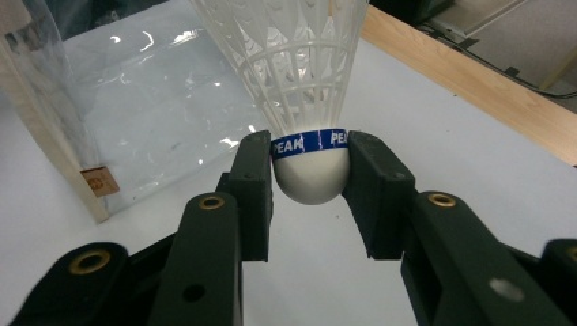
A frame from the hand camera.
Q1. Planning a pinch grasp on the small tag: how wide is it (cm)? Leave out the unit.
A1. 1.8

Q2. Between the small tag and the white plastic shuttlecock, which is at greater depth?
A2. small tag

